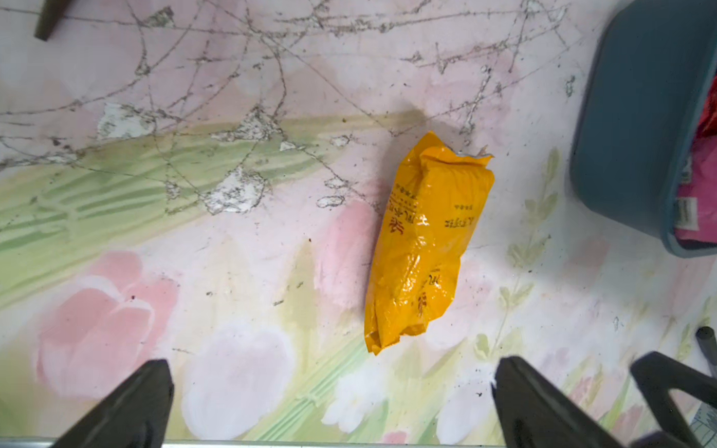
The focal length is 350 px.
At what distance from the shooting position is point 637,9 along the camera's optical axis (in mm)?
218

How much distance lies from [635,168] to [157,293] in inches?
10.68

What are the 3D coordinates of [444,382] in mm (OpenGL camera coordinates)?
(62, -109, -278)

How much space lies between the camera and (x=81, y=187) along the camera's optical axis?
5.01 inches

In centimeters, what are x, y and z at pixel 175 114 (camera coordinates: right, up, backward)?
(-7.6, 4.2, -13.4)

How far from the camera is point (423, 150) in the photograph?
0.554 ft

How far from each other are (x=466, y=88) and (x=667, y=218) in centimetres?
13.2

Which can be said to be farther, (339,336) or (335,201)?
(339,336)

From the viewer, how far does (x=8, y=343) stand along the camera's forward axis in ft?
0.44

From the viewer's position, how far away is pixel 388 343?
0.20 metres

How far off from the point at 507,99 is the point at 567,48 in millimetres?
57

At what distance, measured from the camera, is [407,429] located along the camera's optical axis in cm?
27.5

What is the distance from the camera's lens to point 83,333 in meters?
0.15

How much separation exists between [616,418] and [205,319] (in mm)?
491

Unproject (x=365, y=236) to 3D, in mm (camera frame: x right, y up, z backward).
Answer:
(3, -6, -198)

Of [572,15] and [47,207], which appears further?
[572,15]

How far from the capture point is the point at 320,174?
173 millimetres

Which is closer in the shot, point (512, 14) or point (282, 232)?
point (282, 232)

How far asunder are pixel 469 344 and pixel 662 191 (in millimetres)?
151

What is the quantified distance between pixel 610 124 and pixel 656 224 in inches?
2.45

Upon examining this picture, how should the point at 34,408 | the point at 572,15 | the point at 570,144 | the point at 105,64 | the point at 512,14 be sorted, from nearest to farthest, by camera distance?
the point at 105,64 → the point at 34,408 → the point at 512,14 → the point at 572,15 → the point at 570,144

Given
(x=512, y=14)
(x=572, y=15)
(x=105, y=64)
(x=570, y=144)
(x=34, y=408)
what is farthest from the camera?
(x=570, y=144)

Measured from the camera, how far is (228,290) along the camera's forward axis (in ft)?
0.56
